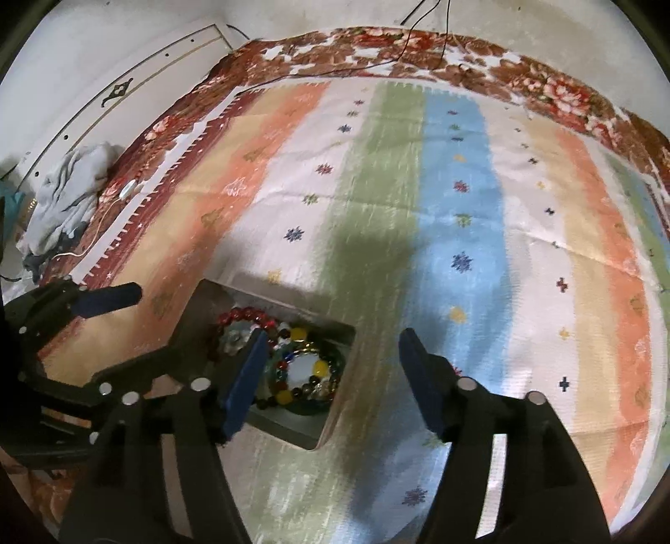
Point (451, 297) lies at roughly 23 cm from the camera.
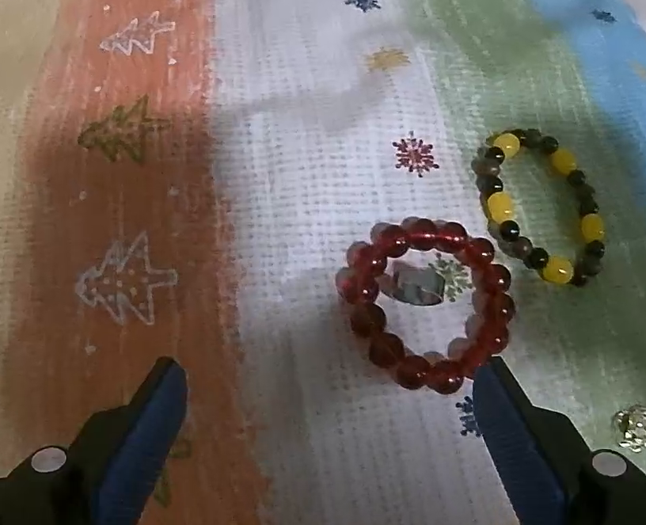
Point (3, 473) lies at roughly 14 cm from the camera.
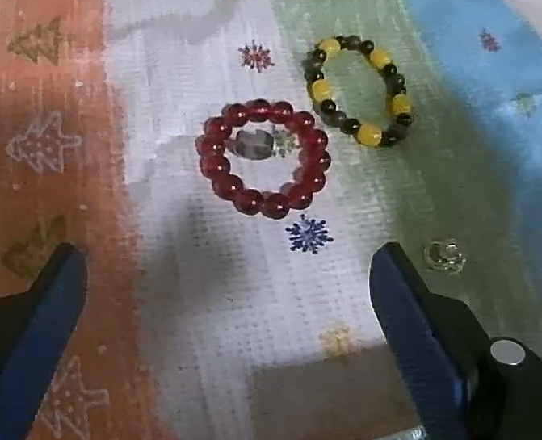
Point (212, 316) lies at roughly 23 cm from the camera.
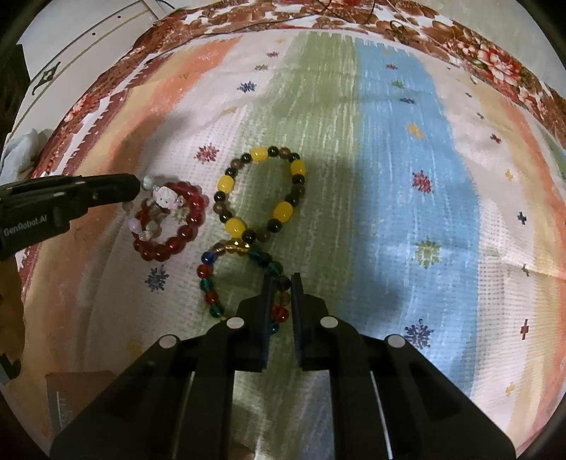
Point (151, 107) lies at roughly 24 cm from the camera.
